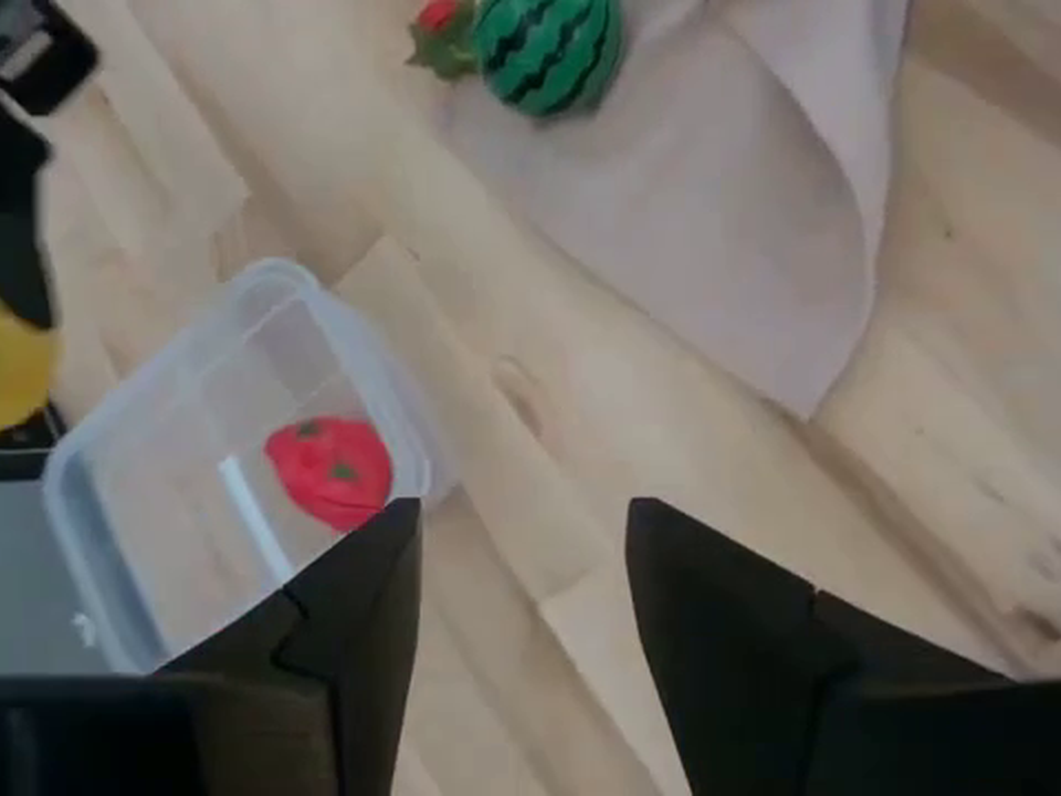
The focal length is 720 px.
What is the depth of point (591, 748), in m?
0.306
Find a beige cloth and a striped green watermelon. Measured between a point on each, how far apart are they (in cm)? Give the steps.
Beige cloth: at (706, 189), depth: about 29.7 cm
Striped green watermelon: at (549, 43), depth: about 27.5 cm
Offset in the image plane: about 8.4 cm
Depth offset = 29.7 - 27.5 = 2.2 cm
Total distance = sqrt(offset in the image plane^2 + depth offset^2) = sqrt(8.4^2 + 2.2^2) = 8.7 cm
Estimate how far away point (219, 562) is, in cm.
39.3
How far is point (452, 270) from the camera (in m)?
0.347
